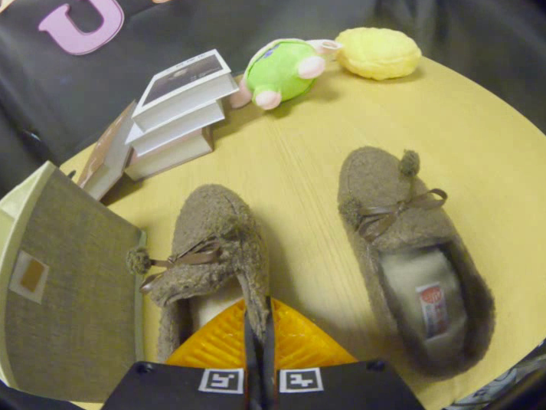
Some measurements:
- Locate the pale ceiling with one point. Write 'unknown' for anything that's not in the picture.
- unknown
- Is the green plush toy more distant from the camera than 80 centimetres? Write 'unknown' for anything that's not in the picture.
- nope
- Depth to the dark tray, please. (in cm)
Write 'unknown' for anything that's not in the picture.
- unknown
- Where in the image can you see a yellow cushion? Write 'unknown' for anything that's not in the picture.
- (378,52)
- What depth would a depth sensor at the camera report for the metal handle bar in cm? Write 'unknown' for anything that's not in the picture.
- unknown
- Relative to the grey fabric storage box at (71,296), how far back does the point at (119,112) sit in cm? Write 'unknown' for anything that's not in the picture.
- 52.2 centimetres
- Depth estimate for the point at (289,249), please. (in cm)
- 25.7 centimetres
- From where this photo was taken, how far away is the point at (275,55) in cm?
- 34.0 centimetres
